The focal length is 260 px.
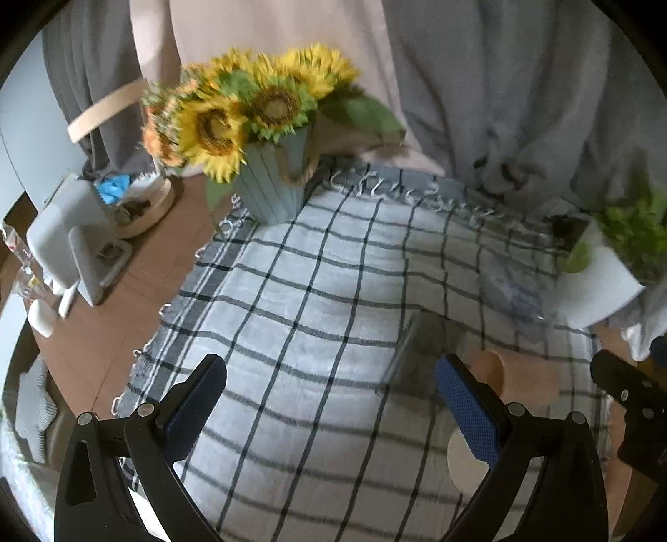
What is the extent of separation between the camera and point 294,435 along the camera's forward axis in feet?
0.743

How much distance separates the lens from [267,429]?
22.9 centimetres

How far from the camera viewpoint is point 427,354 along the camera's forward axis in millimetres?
272

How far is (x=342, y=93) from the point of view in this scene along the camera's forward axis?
292 millimetres

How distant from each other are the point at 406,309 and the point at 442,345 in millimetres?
64

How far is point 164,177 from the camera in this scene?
463mm

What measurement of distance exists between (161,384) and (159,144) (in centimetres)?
27.9

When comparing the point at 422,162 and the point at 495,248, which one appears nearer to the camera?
the point at 495,248

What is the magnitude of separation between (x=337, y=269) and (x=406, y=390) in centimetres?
17.9

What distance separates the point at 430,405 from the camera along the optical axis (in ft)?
0.781

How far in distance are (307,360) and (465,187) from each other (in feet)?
1.287

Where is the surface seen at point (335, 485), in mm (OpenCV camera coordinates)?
(5, 200, 194)

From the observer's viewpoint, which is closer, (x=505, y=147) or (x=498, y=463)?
(x=498, y=463)

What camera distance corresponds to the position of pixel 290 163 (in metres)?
0.303

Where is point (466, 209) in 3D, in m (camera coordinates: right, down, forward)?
(0.238, -0.128, 0.392)

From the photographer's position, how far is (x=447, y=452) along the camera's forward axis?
0.204 meters

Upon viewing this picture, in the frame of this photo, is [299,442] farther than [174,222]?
No

